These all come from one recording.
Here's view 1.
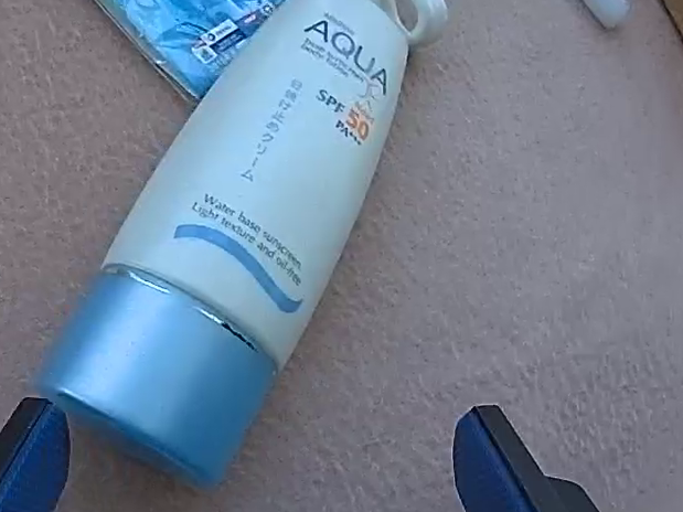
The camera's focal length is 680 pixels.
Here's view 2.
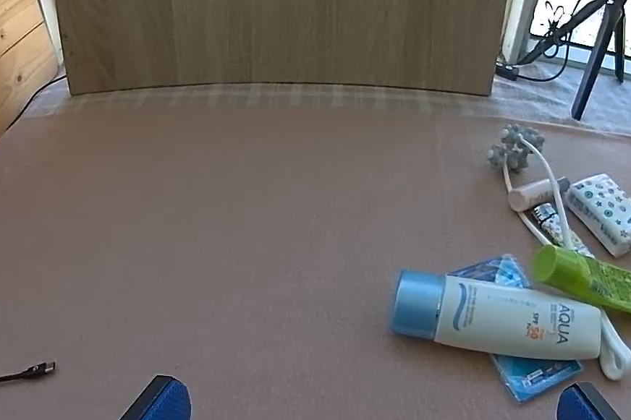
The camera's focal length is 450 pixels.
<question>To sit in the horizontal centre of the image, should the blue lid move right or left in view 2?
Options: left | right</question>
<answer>left</answer>
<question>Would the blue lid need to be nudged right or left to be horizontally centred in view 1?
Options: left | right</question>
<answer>right</answer>
